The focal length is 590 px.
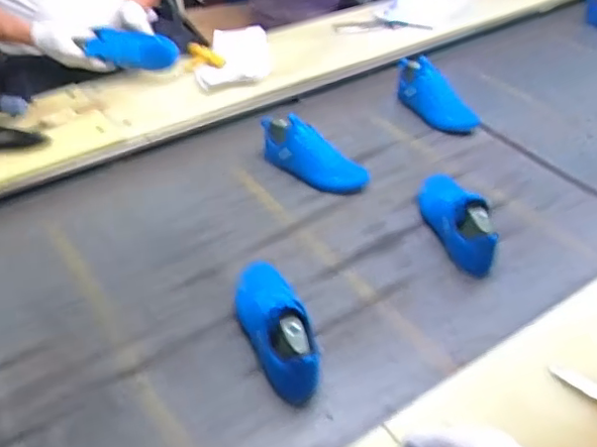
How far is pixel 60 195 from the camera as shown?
1118 millimetres

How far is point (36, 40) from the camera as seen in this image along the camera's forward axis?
4.294ft

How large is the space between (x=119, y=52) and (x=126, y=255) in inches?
20.73

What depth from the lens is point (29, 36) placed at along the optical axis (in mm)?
1319

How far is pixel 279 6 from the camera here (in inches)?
74.64

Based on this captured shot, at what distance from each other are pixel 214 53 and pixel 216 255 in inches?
24.99

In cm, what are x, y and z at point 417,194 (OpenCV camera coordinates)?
(22.8, -5.6, 113.5)

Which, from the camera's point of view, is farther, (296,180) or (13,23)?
(13,23)

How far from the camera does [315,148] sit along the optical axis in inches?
44.82

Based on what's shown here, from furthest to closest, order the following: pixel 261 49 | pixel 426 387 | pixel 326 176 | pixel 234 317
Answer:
pixel 261 49 > pixel 326 176 > pixel 234 317 > pixel 426 387

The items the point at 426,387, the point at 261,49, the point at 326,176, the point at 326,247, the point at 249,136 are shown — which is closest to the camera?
the point at 426,387

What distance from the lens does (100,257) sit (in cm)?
103.4

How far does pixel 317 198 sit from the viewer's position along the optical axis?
1.10 meters

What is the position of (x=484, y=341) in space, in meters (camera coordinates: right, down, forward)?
(0.256, 0.163, 0.819)

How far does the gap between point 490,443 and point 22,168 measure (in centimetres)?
98.8

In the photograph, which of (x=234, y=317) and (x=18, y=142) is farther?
(x=18, y=142)

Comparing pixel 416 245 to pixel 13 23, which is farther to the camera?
pixel 13 23

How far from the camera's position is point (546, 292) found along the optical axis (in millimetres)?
919

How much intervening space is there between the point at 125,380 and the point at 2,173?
1.827 feet

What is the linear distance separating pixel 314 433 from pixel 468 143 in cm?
82.9

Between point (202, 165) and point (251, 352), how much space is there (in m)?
0.48

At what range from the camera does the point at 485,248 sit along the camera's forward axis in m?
0.95

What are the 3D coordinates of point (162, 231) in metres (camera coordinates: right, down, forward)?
(-0.249, 0.015, 1.079)
